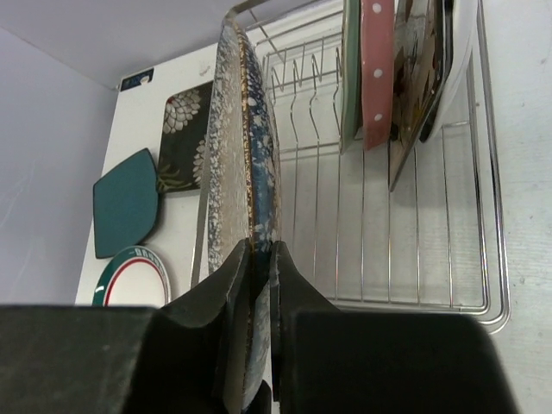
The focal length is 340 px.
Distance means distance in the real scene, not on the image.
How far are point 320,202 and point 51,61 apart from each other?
663 millimetres

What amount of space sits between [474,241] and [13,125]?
2.608 feet

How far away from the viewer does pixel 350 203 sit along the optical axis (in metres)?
0.430

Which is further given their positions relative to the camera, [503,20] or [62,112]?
[62,112]

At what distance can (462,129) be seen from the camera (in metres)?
0.382

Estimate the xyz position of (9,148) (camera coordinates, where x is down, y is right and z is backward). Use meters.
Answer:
(-0.120, -0.506, -0.634)

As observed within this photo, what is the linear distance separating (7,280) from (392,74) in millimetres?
732

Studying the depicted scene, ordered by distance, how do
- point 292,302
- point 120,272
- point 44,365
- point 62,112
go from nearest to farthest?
point 44,365 < point 292,302 < point 120,272 < point 62,112

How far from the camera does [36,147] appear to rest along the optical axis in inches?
26.49

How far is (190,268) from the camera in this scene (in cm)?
54.3

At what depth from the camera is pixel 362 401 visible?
29mm

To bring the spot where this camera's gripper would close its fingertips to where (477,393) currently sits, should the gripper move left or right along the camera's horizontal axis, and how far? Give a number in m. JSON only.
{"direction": "right", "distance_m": 0.024}

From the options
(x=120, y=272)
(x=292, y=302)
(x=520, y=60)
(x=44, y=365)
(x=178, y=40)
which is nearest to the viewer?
(x=44, y=365)

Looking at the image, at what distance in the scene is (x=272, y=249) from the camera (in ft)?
0.443

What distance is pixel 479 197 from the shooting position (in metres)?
0.358

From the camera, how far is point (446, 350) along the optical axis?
0.032m

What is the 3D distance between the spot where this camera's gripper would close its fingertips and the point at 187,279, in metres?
0.424

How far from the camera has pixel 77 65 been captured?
2.420ft

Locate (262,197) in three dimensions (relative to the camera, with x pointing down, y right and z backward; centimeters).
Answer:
(-0.6, -0.5, -13.6)

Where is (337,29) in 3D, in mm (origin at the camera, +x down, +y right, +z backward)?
(-273, 92, -502)

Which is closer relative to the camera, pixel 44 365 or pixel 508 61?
pixel 44 365

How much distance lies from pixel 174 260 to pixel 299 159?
26.9 cm

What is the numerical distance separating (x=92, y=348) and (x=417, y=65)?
32.3 cm

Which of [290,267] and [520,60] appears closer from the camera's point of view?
[290,267]

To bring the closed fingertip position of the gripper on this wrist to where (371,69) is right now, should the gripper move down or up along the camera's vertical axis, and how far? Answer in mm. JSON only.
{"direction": "up", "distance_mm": 130}

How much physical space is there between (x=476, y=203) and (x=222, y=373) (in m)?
0.367

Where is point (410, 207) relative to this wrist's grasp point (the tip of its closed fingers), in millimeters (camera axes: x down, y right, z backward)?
(-22, 163, -242)
